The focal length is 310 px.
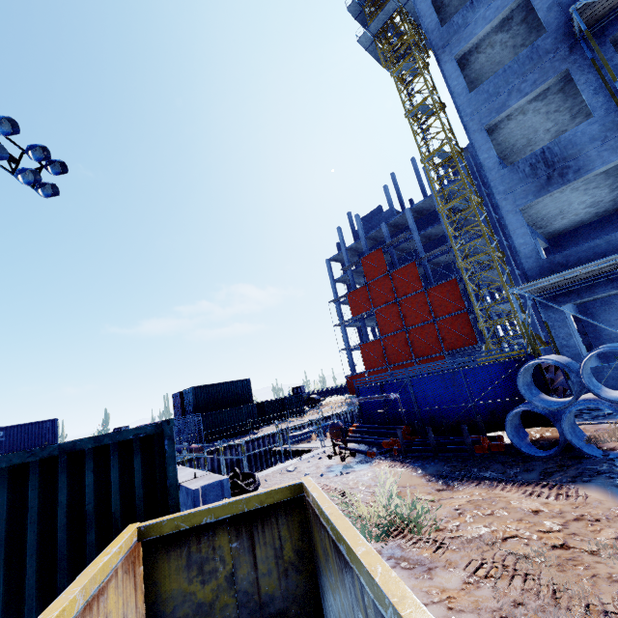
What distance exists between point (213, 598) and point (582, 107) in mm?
20732

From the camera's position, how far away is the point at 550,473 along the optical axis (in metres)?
6.72

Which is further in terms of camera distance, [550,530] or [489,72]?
[489,72]

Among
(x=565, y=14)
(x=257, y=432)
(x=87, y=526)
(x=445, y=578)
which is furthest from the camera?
(x=257, y=432)

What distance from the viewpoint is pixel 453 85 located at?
14.0m

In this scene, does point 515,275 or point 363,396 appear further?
point 515,275

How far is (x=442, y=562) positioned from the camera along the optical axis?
4.44 meters

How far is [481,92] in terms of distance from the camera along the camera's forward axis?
43.1 ft

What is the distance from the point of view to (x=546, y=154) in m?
11.4

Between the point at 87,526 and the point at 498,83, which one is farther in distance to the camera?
the point at 498,83

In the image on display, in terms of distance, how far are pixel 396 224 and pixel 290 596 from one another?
47.1 m

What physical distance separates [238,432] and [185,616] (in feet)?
89.5

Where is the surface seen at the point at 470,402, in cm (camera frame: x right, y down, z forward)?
(523, 301, 999)

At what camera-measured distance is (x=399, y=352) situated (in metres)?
40.3

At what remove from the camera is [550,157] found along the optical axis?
37.1 feet

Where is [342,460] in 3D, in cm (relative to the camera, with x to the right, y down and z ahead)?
(119, 538, 1100)

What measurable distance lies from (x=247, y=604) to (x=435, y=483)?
596 cm

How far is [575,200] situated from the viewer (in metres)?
13.5

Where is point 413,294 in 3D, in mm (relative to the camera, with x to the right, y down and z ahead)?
(13245, -1770, 39062)

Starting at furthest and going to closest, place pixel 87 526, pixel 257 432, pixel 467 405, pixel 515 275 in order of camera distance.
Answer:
pixel 515 275 > pixel 257 432 > pixel 467 405 > pixel 87 526

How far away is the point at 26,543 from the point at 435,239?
4687 cm

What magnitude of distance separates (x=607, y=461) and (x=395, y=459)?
5159 mm

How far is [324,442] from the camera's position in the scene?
1574 cm
